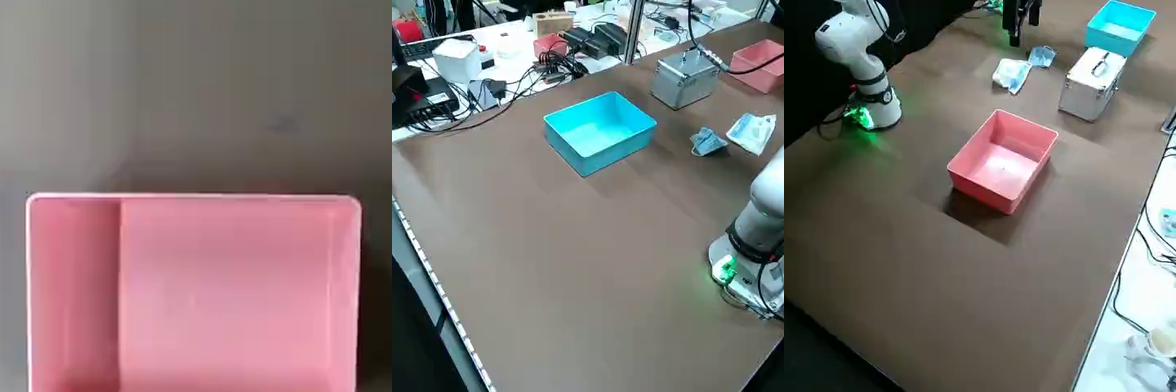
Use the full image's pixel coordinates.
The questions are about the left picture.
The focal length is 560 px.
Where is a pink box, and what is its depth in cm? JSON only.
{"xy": [195, 322], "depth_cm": 56.3}
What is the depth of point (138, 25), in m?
0.530
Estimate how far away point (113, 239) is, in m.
0.554
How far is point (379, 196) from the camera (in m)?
0.536
